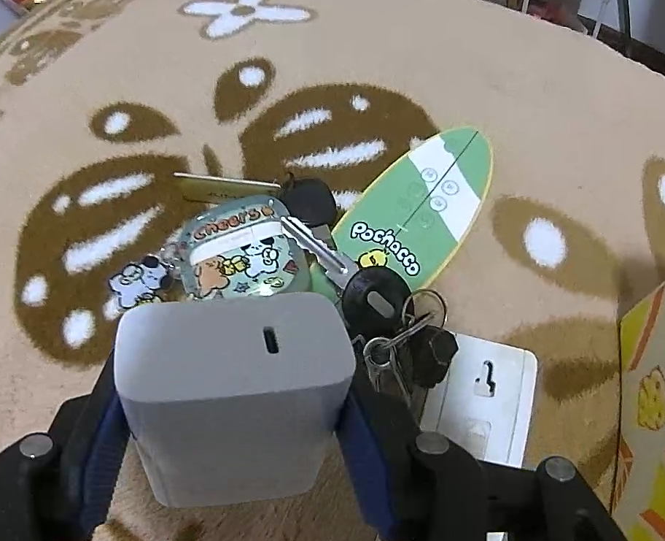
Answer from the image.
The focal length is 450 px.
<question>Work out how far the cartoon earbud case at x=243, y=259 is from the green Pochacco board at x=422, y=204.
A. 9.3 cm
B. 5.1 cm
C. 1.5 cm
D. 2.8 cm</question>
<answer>A.</answer>
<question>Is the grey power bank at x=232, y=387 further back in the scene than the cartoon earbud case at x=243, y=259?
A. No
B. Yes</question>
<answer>A.</answer>
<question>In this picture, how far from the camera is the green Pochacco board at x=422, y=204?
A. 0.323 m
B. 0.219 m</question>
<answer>B.</answer>
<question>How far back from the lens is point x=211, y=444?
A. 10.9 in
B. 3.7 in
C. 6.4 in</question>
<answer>B.</answer>
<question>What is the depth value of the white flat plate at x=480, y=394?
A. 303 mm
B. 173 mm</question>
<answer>B.</answer>
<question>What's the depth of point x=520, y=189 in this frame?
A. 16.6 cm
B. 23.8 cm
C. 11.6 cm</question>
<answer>B.</answer>
